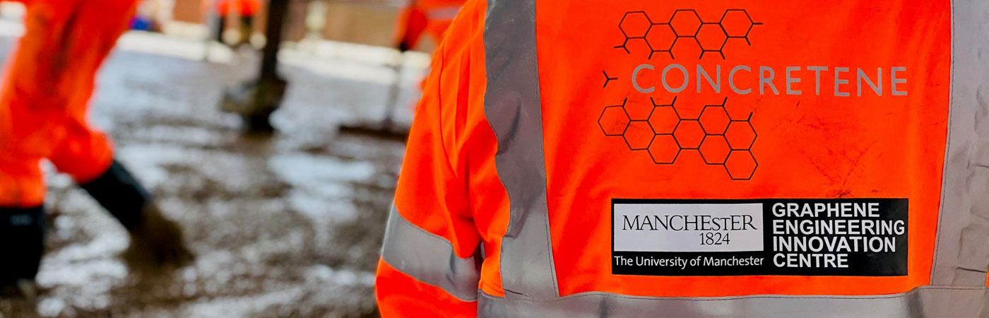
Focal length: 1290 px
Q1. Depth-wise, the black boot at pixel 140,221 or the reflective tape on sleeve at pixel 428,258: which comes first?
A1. the reflective tape on sleeve

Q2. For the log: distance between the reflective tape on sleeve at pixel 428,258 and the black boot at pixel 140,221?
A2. 1.81 m

